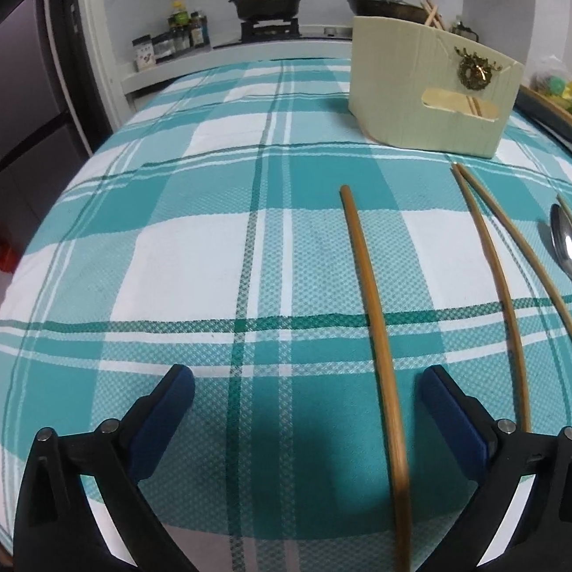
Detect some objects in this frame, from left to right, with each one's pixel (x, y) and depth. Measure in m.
1. wooden chopstick: [392, 417], 0.097 m
2. wooden chopstick: [524, 416], 0.089 m

